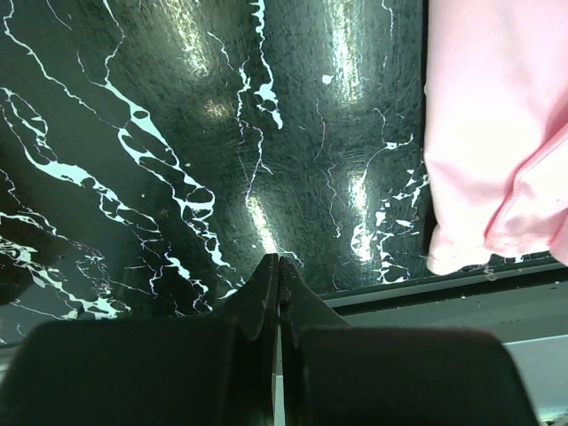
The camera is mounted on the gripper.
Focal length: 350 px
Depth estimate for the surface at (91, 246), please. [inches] 9.7
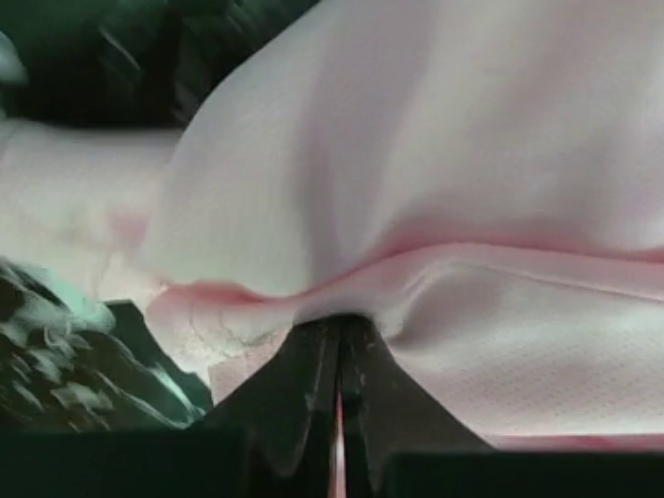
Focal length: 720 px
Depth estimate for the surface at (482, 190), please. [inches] 4.6
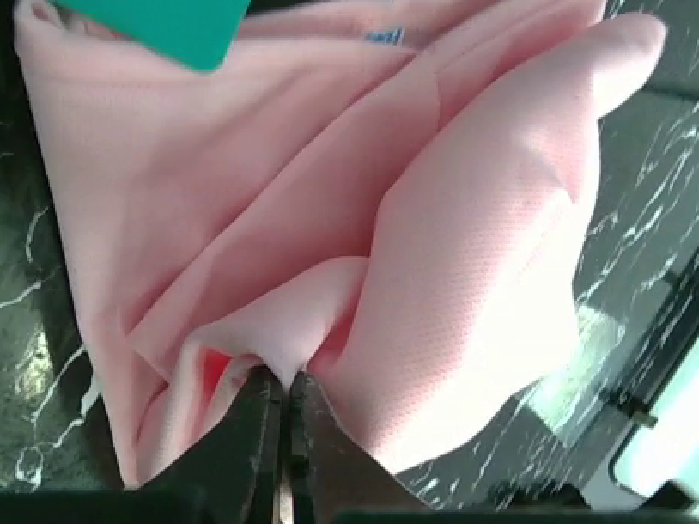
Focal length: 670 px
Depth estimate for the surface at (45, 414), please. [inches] 7.6
